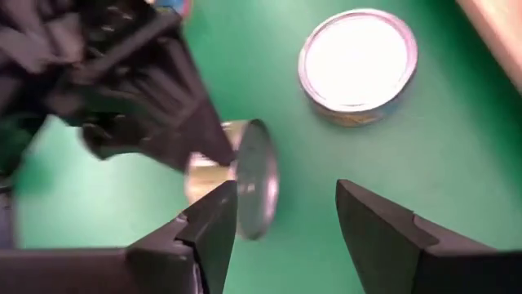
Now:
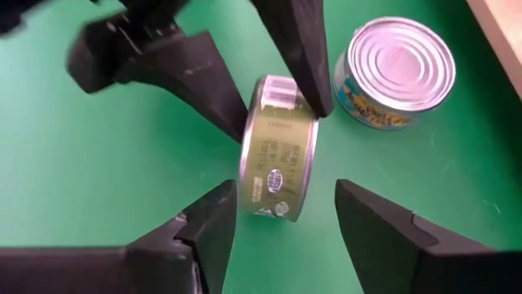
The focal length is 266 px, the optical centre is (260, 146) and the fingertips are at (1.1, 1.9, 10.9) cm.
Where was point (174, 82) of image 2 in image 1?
[145, 150]
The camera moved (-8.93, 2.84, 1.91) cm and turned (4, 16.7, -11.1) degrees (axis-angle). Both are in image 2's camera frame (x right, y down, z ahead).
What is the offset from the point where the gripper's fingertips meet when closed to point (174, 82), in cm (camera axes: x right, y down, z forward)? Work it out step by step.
In image 1: (145, 150)
Lens distortion: small
With the camera's turn undone = (145, 150) rotated by (-4, -16.7, 11.1) degrees = (36, 136)
Disparity in x = 36 - 174 = -138 px
Pixels from centre = 36 - 260 = -224 px
Depth = (focal length · move right - pixels from centre · move ahead) / disparity = (266 · (-8.93) - (-224) · 1.91) / (-138) = (-2375.38 - (-427.84)) / (-138) = -1947.54 / (-138) = 14.1 cm
Right of the camera = (x - centre x) · depth / focal length = (174 - 260) · 14.1 / 266 = -4.6 cm
Down from the camera = (y - centre y) · depth / focal length = (82 - 146) · 14.1 / 266 = -3.4 cm
Offset = (right, down, depth) - fingertips = (-4.6, -3.4, 14.1) - (1.1, 1.9, 10.9) = (-5.7, -5.3, 3.2) cm
Would closing now pinch that exact spot? no
